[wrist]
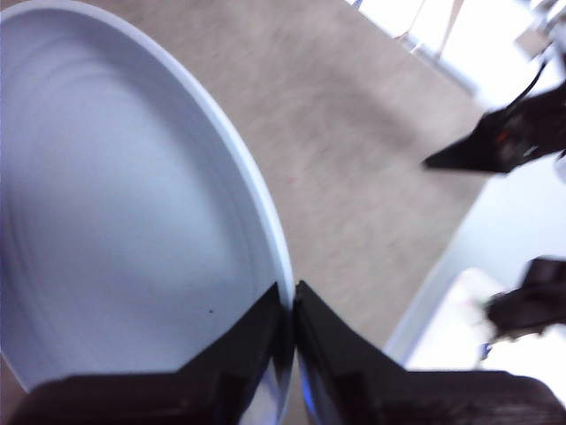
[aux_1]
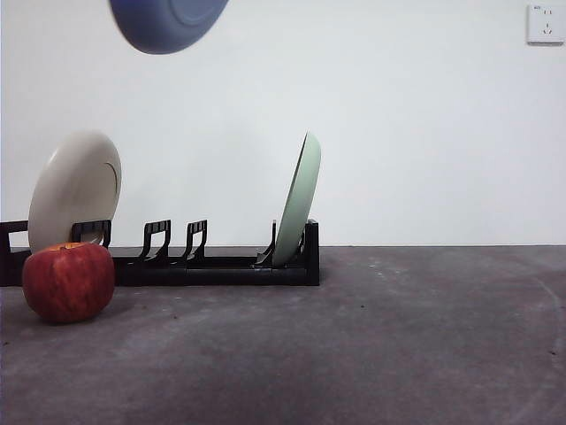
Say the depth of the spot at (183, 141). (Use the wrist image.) Relative to the camera, the spot at (183, 141) sits at a depth of 0.147 m.
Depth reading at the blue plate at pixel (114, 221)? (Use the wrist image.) Seen from the camera, the blue plate at pixel (114, 221) lies at a depth of 0.175 m.
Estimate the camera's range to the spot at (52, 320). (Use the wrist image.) The spot at (52, 320) is at a depth of 0.203 m.
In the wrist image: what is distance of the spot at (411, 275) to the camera Looking through the camera, the spot at (411, 275) is about 0.611 m away.
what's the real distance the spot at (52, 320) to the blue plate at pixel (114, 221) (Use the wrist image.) The estimated distance from the blue plate at pixel (114, 221) to the spot at (52, 320) is 0.072 m.
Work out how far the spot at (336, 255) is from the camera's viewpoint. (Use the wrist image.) The spot at (336, 255) lies at roughly 0.591 m from the camera.
